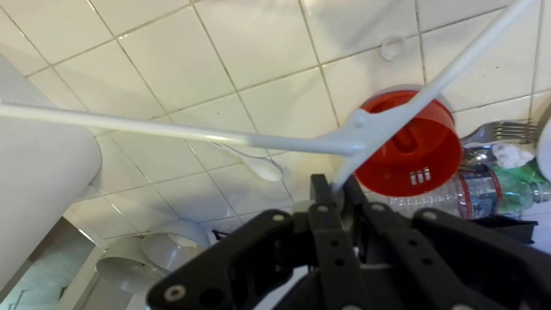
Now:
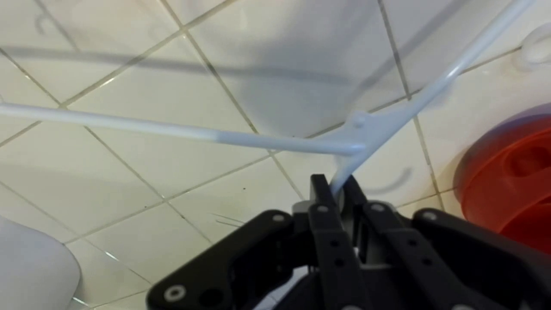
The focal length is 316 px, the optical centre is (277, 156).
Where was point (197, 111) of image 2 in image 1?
[194, 55]
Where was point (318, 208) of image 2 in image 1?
on the gripper
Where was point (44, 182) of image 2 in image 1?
[92, 88]
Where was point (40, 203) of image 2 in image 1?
[86, 104]
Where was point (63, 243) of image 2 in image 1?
[94, 138]
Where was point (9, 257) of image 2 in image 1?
[62, 135]
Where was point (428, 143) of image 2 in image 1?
[334, 99]
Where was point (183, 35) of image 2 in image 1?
[192, 7]
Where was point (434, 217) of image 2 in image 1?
on the gripper
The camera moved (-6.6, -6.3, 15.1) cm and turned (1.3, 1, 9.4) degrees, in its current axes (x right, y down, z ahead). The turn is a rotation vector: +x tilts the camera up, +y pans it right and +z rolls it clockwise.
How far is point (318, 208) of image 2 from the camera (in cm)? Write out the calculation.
In image 1: it moves with the camera, so can't triangulate
Estimated depth ≈ 12.7 cm
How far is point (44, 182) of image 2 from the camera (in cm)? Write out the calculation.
In image 1: (92, 88)
Lens distortion: small
Without the rotation = (92, 88) rotated by (-1.3, -1, -9.4) degrees = (77, 126)
Shift in y = 126 - 182 = -56 px
Pixels from centre = 126 - 156 = -30 px
Depth = (focal length * move down - pixels from centre * move ahead) / shift = (316 * (-6.3) - (-30) * 15.1) / (-56) = (-1990.8 - (-453)) / (-56) = -1537.8 / (-56) = 27.5 cm
